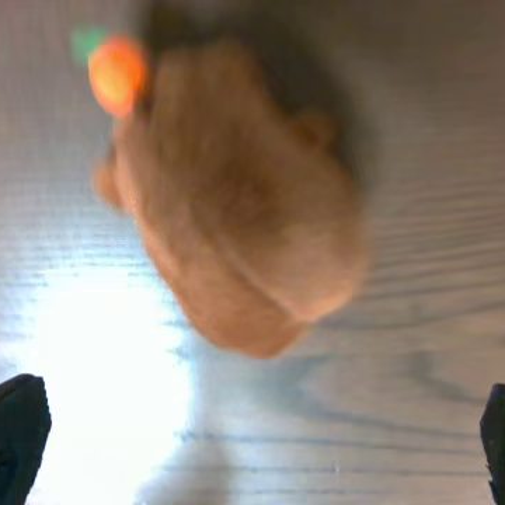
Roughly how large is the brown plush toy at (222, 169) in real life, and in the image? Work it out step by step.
True size: about 10.1 cm
Edges: (153, 71), (326, 314)
Apparent size = sqrt((326 - 153)^2 + (314 - 71)^2) = 298 px
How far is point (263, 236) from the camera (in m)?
0.138
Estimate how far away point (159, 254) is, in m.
0.146
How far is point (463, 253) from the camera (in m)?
0.232
